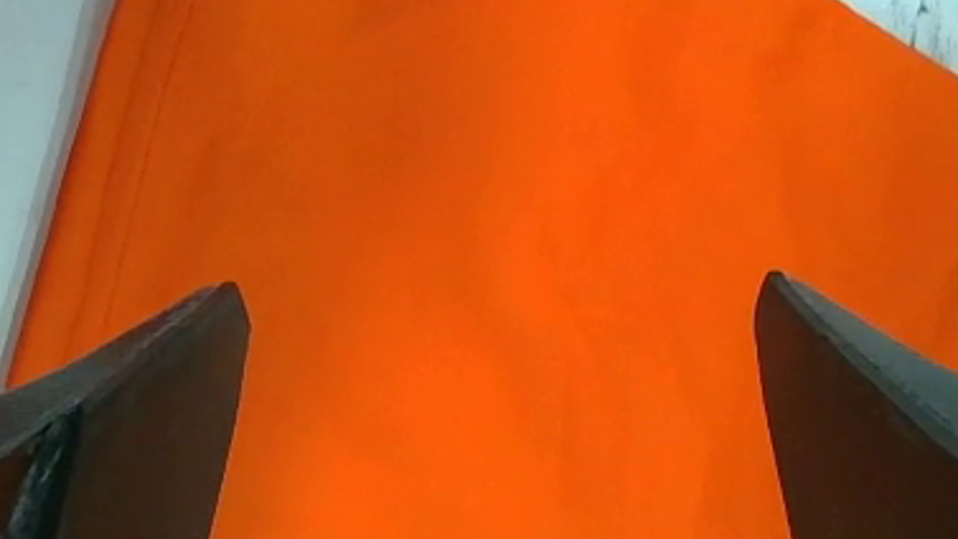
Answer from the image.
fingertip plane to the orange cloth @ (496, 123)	11.2 cm
